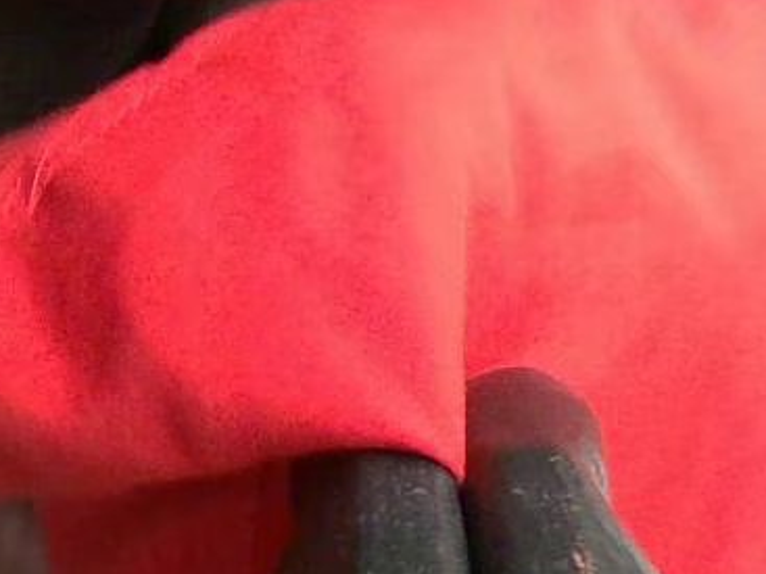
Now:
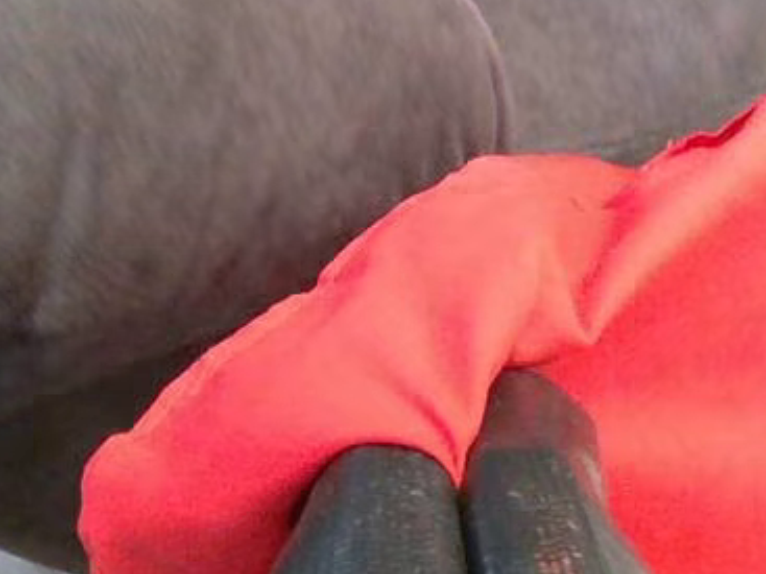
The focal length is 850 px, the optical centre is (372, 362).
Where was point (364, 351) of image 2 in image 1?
moved
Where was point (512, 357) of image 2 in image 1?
moved
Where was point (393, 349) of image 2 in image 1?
moved
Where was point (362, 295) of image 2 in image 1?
moved
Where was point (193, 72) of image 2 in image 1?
out of view
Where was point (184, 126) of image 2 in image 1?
out of view
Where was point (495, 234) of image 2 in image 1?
moved
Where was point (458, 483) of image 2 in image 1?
on the gripper
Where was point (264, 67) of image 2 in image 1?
out of view
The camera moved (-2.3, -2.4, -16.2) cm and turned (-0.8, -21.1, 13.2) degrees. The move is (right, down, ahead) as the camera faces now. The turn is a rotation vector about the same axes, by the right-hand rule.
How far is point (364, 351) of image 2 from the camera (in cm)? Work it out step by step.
Same point in image 1: it moved, so can't triangulate
Estimated depth ≈ 7.7 cm
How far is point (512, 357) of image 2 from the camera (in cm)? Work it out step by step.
Same point in image 1: it moved, so can't triangulate
Estimated depth ≈ 8.7 cm
